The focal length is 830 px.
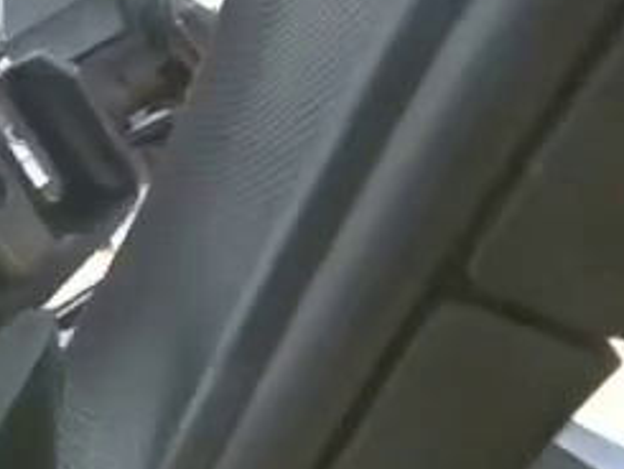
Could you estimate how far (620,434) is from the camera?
245 mm

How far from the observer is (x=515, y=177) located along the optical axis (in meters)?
0.058

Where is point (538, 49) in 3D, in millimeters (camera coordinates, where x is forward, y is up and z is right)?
(54, 11, 13)

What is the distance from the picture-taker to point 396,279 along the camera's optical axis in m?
0.060

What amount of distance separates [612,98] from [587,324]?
0.69 inches

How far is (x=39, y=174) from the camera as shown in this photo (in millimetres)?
133

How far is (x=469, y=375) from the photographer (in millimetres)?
66

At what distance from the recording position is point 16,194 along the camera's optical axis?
130mm

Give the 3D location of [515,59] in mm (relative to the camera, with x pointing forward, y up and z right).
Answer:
(54, 11, 12)

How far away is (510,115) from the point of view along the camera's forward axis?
0.055m

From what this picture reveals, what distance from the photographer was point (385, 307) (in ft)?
0.201

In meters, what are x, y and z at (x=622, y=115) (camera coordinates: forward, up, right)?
(0.057, 0.008, 0.019)

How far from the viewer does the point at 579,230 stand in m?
0.061
